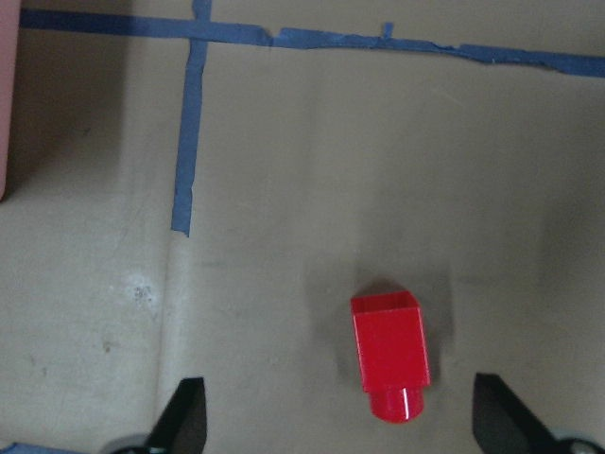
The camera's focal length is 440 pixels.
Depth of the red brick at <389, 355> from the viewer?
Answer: About 19.8 centimeters
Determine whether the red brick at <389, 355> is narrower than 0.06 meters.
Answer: Yes
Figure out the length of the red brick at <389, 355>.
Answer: About 5.9 centimeters
